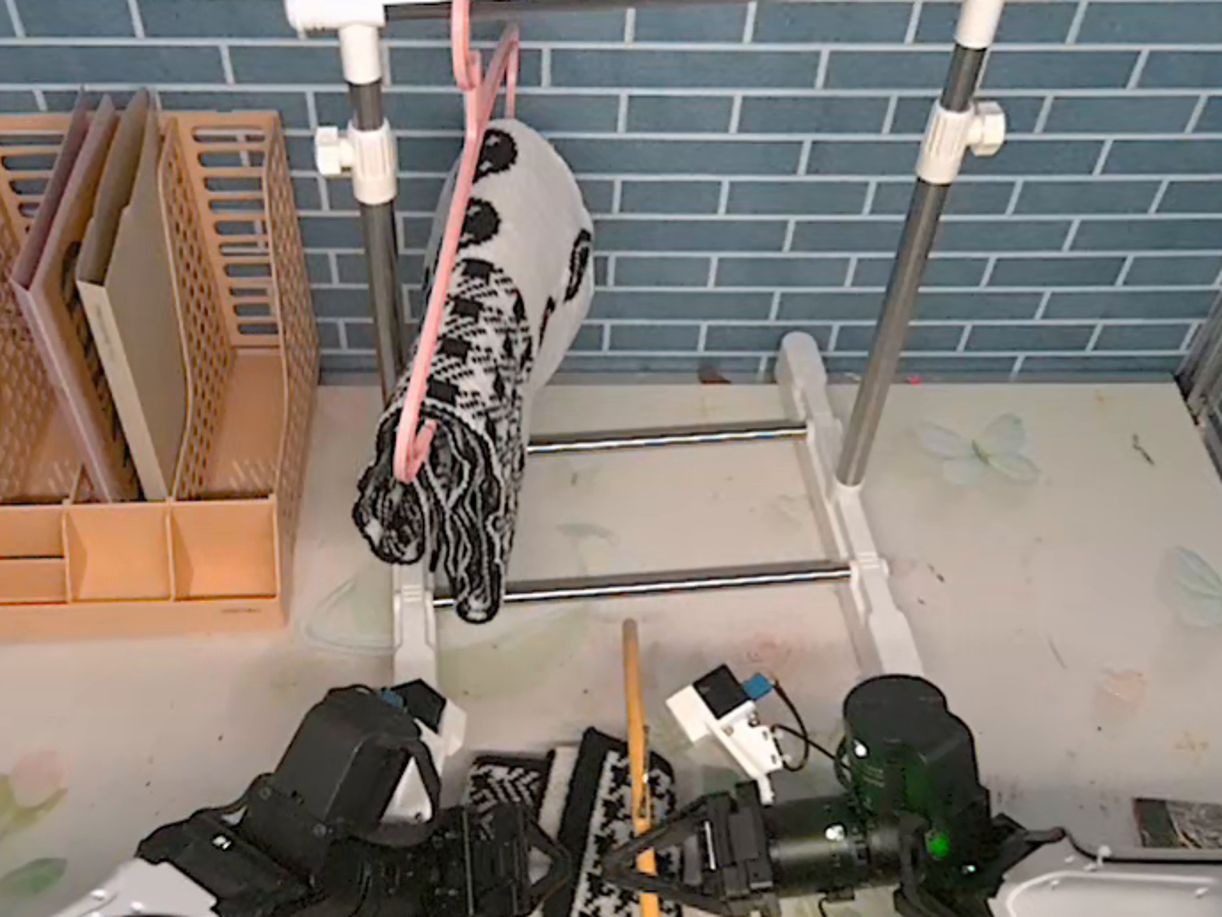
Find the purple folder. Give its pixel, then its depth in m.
(70, 336), 0.919 m
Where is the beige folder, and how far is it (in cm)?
(132, 304), 89.4 cm
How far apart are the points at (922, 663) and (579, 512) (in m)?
0.32
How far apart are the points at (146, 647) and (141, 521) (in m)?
0.10
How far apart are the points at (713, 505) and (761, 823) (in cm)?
43.0
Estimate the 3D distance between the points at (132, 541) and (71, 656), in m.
0.10
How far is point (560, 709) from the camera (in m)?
1.02
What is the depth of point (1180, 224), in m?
1.14
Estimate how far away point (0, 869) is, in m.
0.92
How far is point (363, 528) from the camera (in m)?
0.89
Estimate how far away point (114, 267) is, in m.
0.88
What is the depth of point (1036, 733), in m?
1.01
